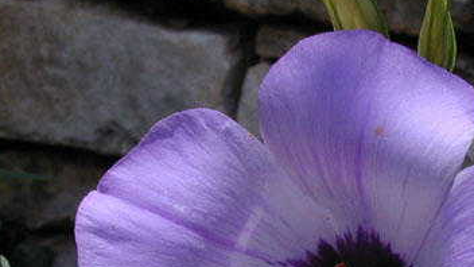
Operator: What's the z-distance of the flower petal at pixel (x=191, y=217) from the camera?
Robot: Maybe 9.2 inches.
